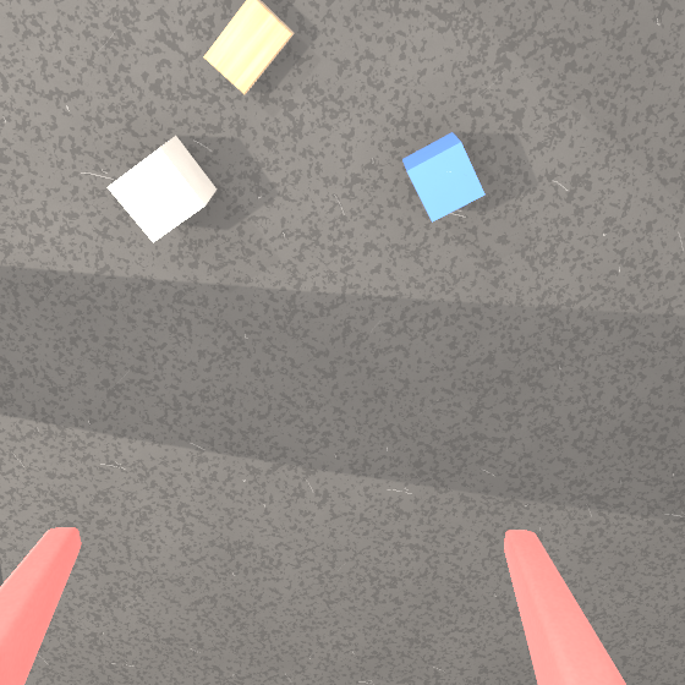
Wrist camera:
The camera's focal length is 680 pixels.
Camera distance of the cube located at [163, 190]?
[a] 134 mm
[b] 589 mm
[c] 220 mm
[d] 360 mm

[d] 360 mm

Camera distance of the block located at [248, 44]?
[a] 1108 mm
[b] 196 mm
[c] 349 mm
[d] 622 mm

[c] 349 mm

Camera distance of the spot at [127, 673]?
[a] 339 mm
[b] 581 mm
[c] 995 mm
[d] 198 mm

[b] 581 mm

